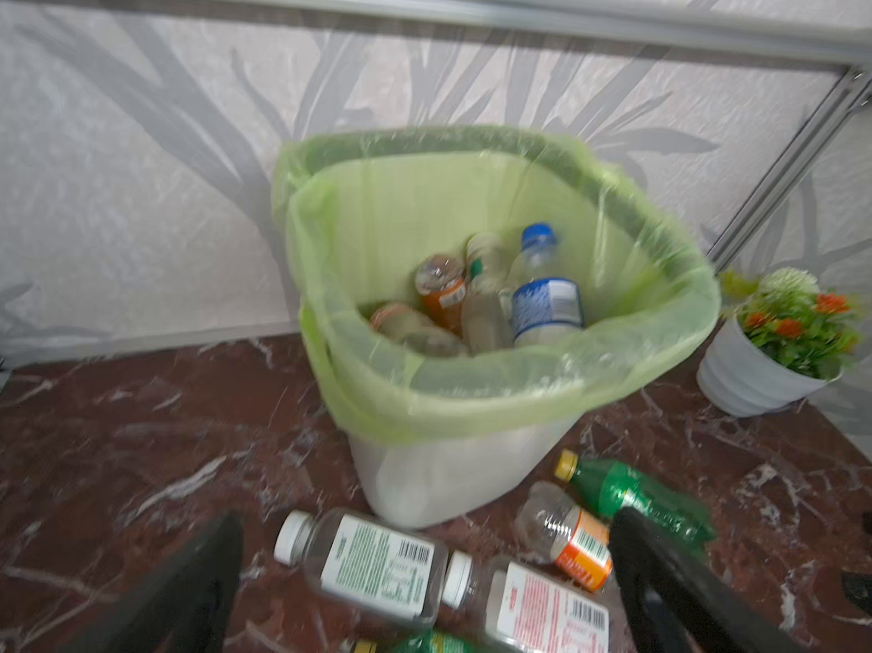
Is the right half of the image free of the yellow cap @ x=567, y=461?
No.
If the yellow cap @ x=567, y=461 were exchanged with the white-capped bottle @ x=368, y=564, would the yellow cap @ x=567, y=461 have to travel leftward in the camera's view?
Yes.
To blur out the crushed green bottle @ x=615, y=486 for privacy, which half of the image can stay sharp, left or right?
Left.
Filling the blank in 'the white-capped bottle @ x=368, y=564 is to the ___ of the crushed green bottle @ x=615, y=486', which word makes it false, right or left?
Right.
